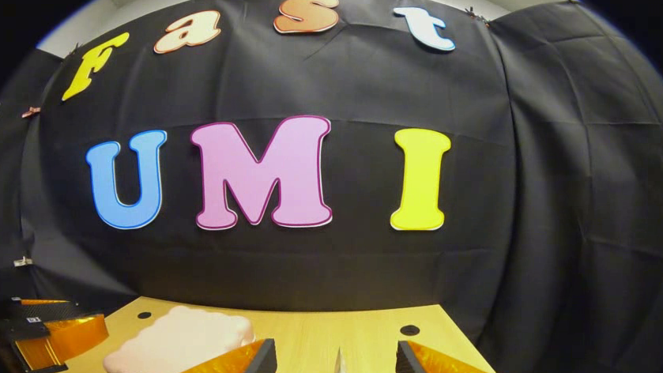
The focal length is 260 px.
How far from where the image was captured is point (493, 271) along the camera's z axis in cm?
70.0

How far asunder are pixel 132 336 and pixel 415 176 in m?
0.962

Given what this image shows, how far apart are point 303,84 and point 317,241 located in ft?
1.592

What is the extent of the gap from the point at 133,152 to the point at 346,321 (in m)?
0.854

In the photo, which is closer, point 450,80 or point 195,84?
point 195,84

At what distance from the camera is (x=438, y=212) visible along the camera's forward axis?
672mm

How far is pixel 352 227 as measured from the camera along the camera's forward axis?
2.135 feet

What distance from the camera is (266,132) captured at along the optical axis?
2.038 feet

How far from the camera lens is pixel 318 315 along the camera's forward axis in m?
0.670

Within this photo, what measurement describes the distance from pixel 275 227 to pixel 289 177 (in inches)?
5.99

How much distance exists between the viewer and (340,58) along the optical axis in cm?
66.3

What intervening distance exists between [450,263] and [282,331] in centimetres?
55.4

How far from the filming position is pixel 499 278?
0.703 metres

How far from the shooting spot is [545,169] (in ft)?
2.053

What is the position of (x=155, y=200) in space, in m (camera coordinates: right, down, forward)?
(-0.498, 0.019, 0.596)

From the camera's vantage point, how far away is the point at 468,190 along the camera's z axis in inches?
27.22

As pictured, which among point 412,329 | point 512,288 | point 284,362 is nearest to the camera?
point 284,362

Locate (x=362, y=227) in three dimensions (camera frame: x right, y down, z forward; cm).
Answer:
(8.1, 12.2, 65.3)

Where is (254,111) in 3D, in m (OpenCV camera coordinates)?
(-0.199, -0.229, 0.622)

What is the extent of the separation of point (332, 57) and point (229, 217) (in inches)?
23.12

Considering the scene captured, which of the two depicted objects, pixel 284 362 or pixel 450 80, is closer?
pixel 284 362

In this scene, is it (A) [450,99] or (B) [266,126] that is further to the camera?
(A) [450,99]

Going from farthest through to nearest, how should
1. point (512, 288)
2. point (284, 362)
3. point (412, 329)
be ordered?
point (512, 288)
point (412, 329)
point (284, 362)
